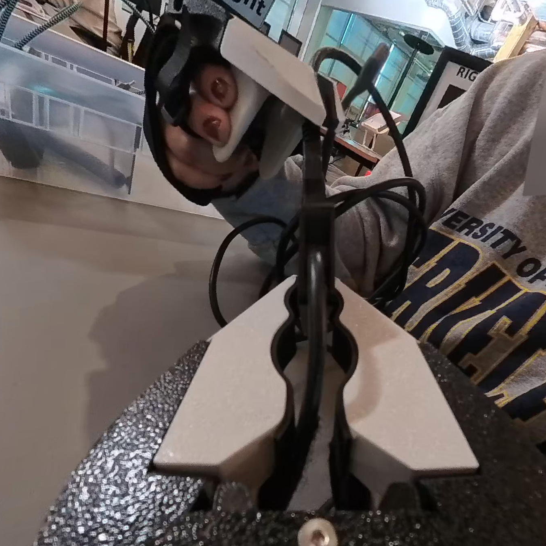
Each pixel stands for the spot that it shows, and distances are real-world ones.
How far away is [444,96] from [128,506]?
1.078m

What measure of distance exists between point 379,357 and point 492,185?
32.2 centimetres

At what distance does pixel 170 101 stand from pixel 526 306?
0.304m

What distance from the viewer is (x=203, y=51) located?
0.583 feet

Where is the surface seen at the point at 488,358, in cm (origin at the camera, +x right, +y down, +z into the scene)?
(20.6, 8.2, 27.9)

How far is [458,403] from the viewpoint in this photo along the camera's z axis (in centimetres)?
6.8

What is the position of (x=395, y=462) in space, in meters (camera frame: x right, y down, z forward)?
(0.024, 0.037, 0.058)

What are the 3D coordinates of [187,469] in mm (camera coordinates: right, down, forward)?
(-16, 38, 61)

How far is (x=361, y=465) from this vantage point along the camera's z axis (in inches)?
2.55

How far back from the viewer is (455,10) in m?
4.571

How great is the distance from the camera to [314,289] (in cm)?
10.3

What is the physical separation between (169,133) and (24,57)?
14.7cm

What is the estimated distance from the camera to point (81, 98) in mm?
312

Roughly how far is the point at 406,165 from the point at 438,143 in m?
0.100

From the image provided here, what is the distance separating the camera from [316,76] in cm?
14.6

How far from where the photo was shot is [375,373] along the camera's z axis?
7.9cm

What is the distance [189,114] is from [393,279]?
0.730 ft

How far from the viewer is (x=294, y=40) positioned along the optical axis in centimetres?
302.0
